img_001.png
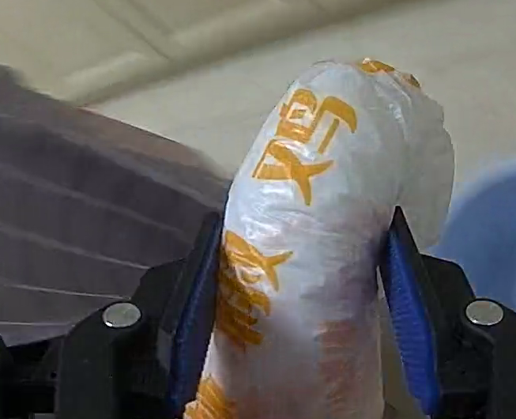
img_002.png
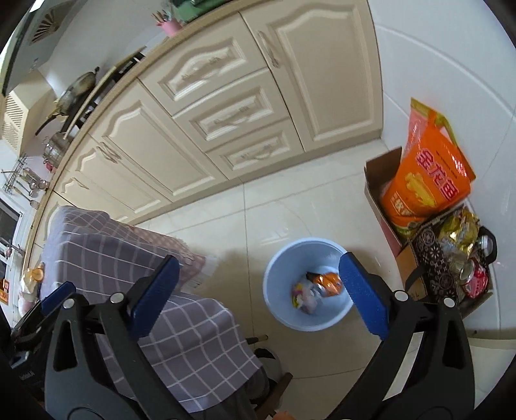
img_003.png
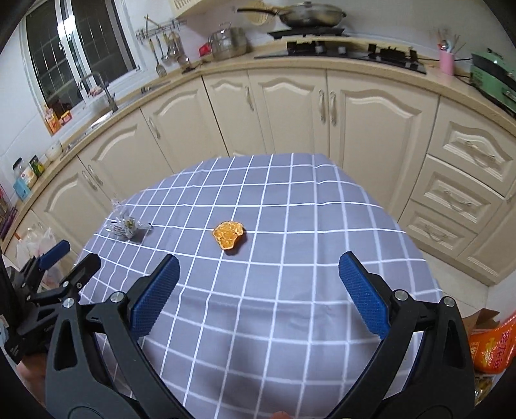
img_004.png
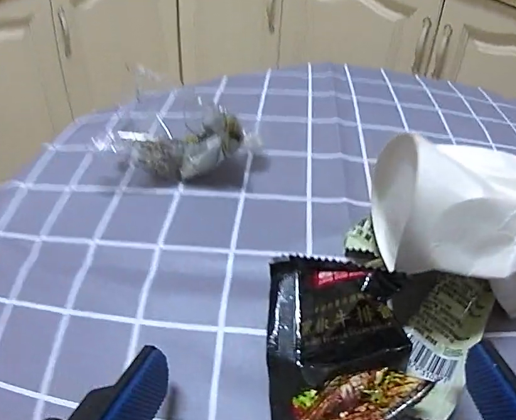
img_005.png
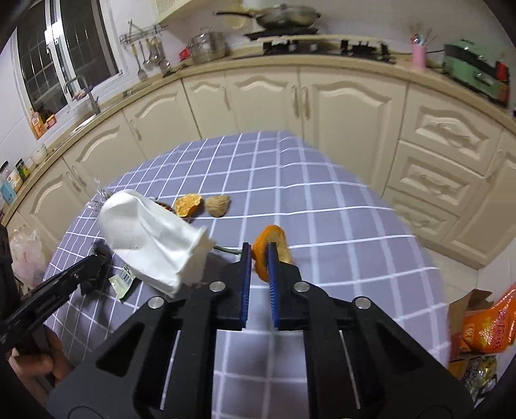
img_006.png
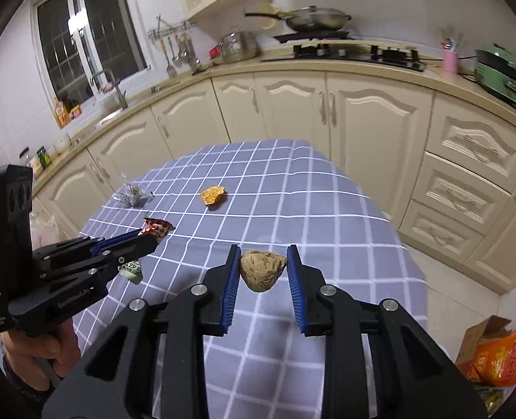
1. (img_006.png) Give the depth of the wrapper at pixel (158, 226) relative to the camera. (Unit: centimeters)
Around 17.0 cm.
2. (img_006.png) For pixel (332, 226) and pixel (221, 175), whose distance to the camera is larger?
That would be pixel (221, 175).
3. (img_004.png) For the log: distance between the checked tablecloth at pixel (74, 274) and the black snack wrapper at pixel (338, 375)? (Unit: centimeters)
Somewhere around 12.3 cm.
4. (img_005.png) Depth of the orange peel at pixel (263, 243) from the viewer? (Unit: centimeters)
It's about 11.8 cm away.
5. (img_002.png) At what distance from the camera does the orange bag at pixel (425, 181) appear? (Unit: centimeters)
It's roughly 41.9 cm from the lens.
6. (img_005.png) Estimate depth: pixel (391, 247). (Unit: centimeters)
Pixel (391, 247) sits about 14.8 cm away.
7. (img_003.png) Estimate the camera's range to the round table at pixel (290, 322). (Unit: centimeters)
Its depth is about 14.9 cm.
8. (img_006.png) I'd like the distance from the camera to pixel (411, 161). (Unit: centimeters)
It's about 59.1 cm away.
